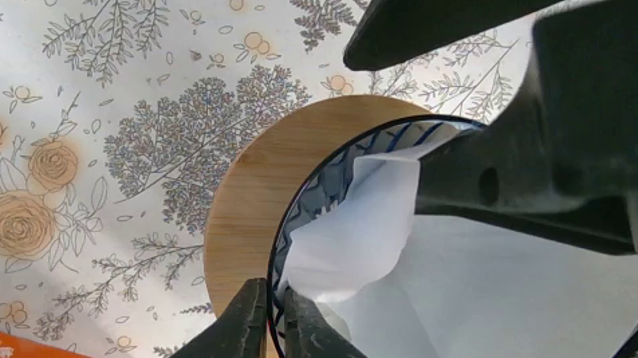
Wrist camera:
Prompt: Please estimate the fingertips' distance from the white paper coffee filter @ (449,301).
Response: 58 mm

